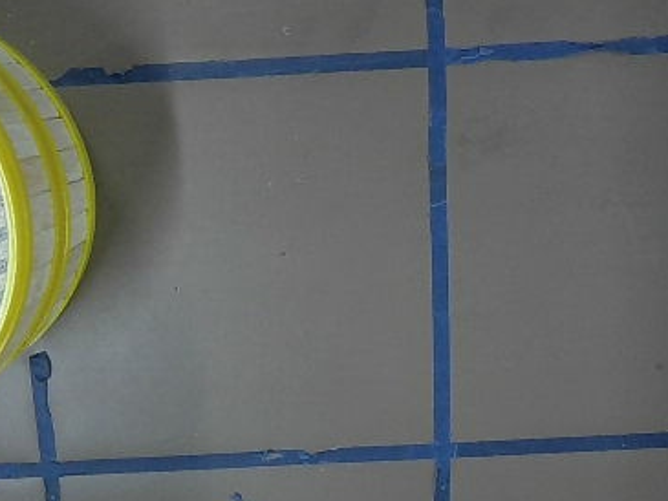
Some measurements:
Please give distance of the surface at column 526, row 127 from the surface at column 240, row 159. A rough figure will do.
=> ~6 inches
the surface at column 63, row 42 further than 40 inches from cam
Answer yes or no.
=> no
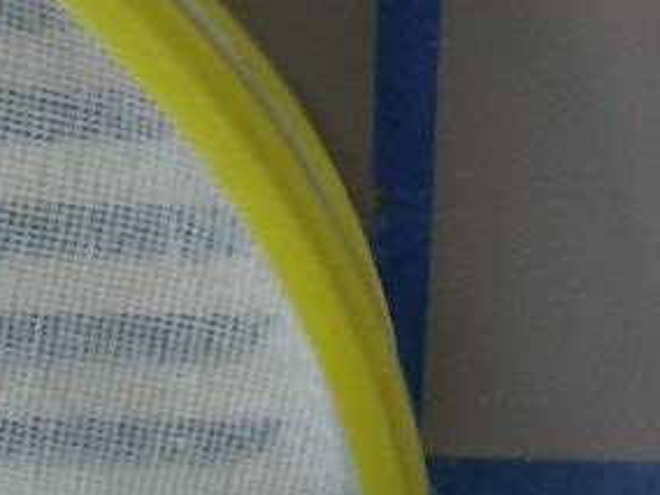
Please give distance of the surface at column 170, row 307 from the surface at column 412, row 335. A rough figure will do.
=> ~2 inches
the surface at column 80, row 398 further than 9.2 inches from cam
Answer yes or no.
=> no
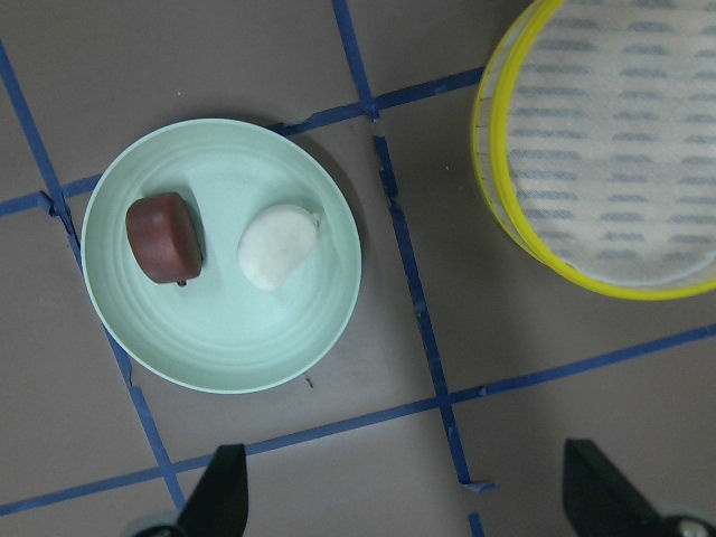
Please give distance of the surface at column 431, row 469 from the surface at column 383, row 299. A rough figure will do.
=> ~6 inches
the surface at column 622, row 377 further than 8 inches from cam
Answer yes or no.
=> yes
